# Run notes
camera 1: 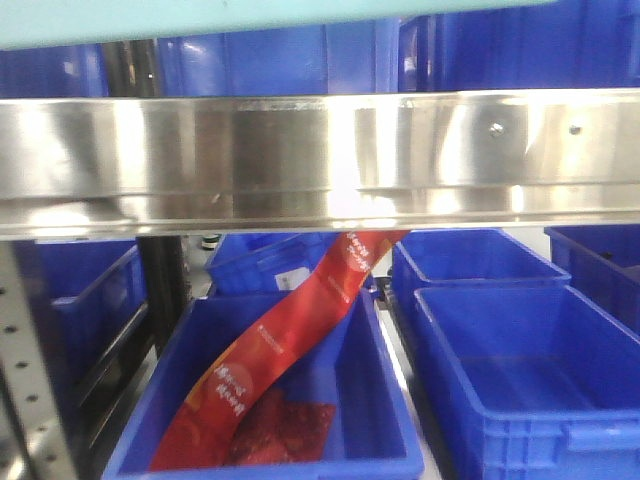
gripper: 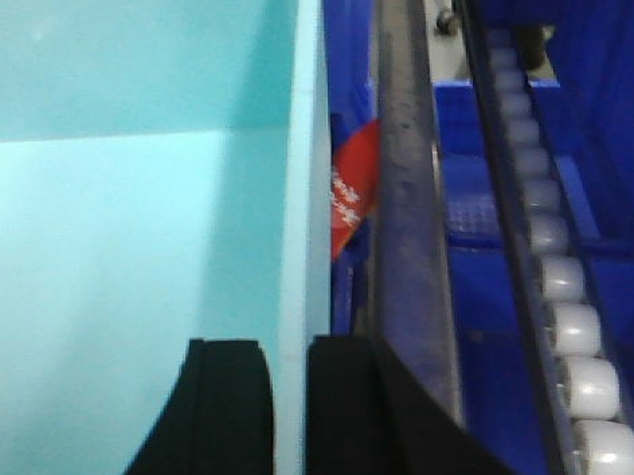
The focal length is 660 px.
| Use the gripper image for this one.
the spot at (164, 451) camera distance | 8.4 cm |
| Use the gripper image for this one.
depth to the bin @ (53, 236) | 23.1 cm |
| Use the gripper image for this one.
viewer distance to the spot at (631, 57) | 42.4 cm |
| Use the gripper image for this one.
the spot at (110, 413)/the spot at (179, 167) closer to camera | the spot at (110, 413) |
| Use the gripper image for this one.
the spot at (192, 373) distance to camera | 9.9 cm |
